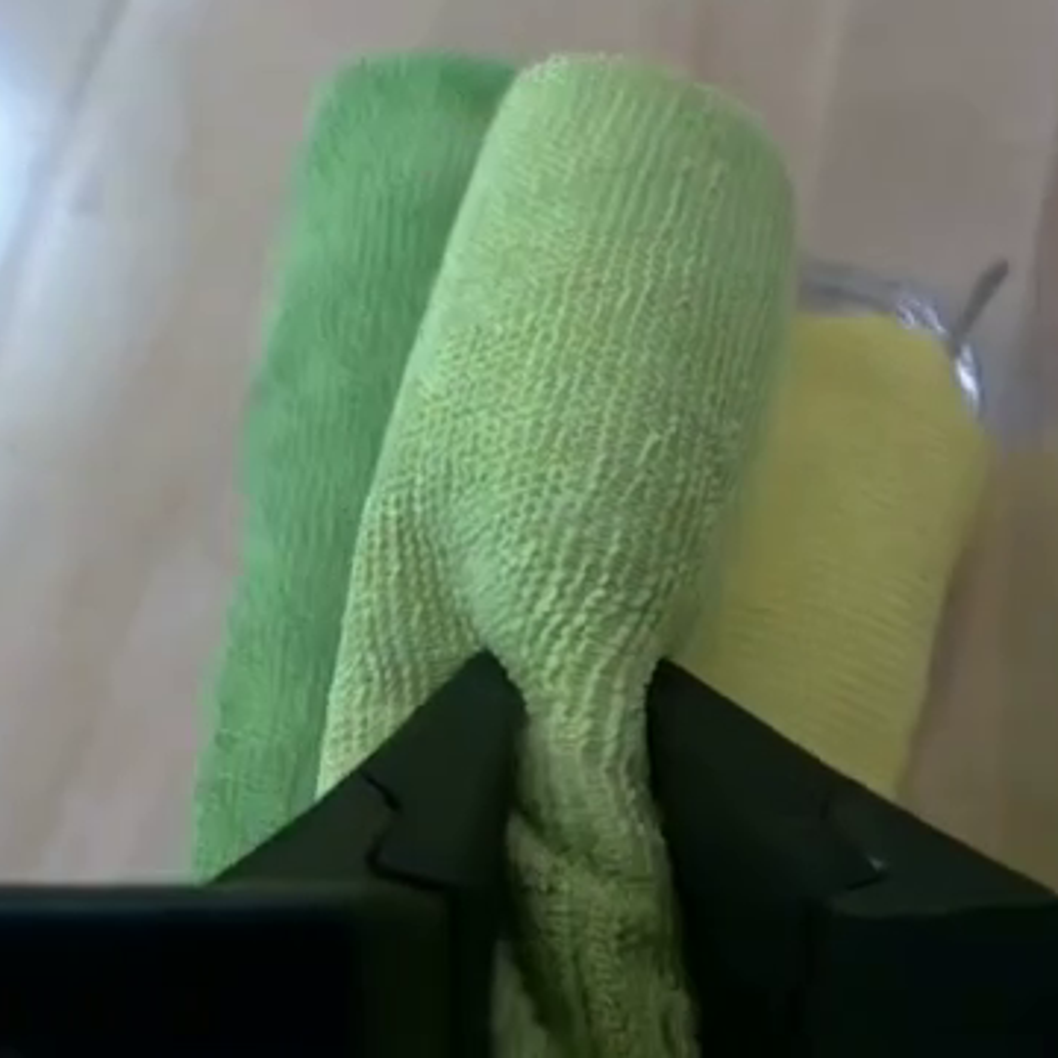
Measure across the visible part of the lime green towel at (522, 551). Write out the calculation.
True size ≈ 3.8 cm
Opposite edges: (363, 531), (701, 575)
Apparent size = √((701 − 363)² + (575 − 531)²) = 341 px
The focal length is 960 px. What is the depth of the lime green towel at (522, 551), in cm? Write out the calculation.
Depth = focal length × true size / apparent size = 960 × 3.8 / 341 = 10.7 cm
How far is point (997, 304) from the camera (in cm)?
17.6
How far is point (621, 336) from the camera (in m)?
0.100
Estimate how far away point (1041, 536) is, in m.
0.166
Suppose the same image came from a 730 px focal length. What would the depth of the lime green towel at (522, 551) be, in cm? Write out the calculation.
Depth = focal length × true size / apparent size = 730 × 3.8 / 341 = 8.1 cm
